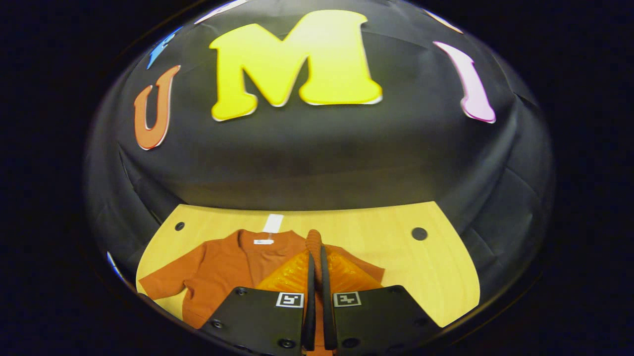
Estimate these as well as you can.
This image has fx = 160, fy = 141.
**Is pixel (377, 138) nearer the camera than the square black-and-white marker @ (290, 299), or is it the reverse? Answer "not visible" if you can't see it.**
The square black-and-white marker @ (290, 299)

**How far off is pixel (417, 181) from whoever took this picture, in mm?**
412 millimeters

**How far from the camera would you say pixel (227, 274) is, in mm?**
283 millimeters

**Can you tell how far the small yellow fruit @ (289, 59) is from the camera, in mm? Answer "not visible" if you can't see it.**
not visible

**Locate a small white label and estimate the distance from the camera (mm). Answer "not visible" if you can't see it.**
(263, 241), 405 millimeters

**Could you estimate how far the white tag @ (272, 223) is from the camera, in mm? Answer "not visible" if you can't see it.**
477 millimeters

